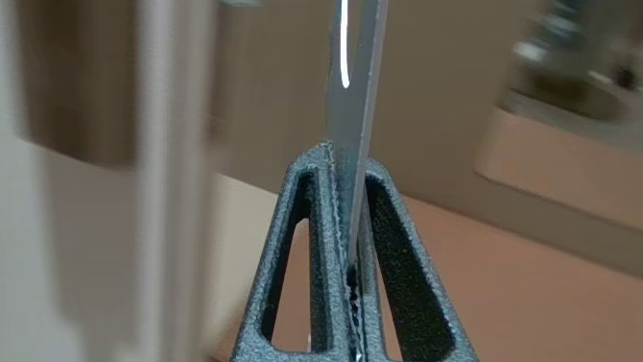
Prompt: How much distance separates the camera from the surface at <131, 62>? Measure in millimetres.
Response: 325 millimetres

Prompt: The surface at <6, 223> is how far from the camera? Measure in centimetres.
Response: 43.4 centimetres

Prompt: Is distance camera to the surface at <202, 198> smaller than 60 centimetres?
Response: yes

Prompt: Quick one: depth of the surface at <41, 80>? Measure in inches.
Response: 13.0 inches

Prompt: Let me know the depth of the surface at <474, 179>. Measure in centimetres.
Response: 94.2 centimetres

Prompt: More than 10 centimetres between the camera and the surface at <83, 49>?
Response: yes

